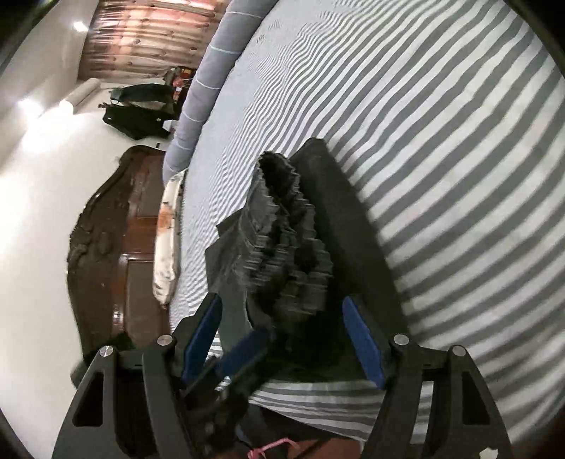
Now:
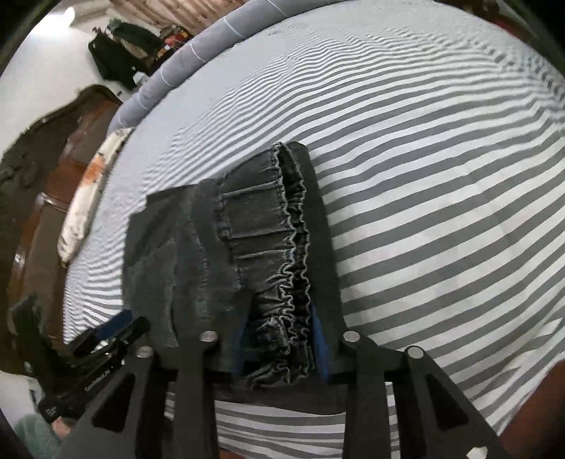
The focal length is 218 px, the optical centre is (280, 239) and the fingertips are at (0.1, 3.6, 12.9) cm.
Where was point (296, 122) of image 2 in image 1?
[310, 117]
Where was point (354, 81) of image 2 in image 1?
[341, 55]
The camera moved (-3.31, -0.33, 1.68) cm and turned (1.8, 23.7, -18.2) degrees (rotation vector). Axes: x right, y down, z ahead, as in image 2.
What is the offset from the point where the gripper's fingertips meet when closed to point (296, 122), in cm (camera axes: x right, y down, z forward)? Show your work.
Match in image 1: (310, 117)
Lens distortion: too large to triangulate
Depth ≈ 20.9 cm
Right of the camera ≈ 1.7 cm
Down from the camera ≈ -12.5 cm
From the fingertips = (right, down, depth) − fingertips = (1.7, -12.5, 20.9) − (0.1, 3.6, 12.9) = (1.6, -16.1, 8.0) cm
Between the fingers? no
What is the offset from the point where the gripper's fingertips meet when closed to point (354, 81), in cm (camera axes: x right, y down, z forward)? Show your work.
Match in image 1: (341, 55)
Lens distortion: too large to triangulate
Depth ≈ 19.2 cm
Right of the camera ≈ 8.5 cm
Down from the camera ≈ -18.2 cm
From the fingertips = (right, down, depth) − fingertips = (8.5, -18.2, 19.2) − (0.1, 3.6, 12.9) = (8.4, -21.8, 6.3) cm
Between the fingers? no
